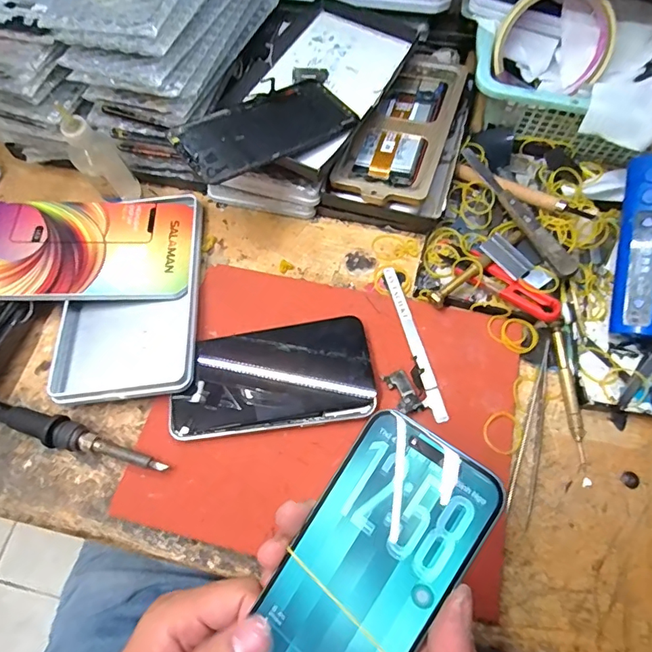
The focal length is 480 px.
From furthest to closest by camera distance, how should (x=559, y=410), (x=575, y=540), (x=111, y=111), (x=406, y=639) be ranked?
(x=111, y=111), (x=559, y=410), (x=575, y=540), (x=406, y=639)

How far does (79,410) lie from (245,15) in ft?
1.120

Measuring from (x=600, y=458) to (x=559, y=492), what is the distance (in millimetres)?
40

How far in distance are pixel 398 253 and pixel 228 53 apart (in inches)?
8.32

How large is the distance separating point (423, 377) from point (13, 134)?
405mm

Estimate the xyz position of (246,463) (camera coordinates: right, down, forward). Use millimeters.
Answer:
(-55, 95, 330)

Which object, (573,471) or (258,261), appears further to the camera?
(258,261)

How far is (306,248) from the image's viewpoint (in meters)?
0.408

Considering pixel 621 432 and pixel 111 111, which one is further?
pixel 111 111

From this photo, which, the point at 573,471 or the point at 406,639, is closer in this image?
the point at 406,639

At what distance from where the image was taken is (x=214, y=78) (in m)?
0.381

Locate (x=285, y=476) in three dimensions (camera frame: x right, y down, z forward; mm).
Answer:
(-28, 104, 330)

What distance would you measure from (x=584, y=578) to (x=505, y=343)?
6.22 inches

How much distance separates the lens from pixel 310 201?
40.2cm

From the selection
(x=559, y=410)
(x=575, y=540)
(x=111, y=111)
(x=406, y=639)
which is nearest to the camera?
(x=406, y=639)

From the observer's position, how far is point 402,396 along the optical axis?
1.111ft

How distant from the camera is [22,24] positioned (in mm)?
351

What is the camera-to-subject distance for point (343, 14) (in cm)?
43.6

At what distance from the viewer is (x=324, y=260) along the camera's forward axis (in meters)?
0.404

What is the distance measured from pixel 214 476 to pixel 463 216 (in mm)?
285

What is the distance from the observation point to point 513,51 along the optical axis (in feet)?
1.342

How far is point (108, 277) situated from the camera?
0.374m

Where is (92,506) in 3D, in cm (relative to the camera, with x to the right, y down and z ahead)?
(-15.9, 12.3, 32.6)
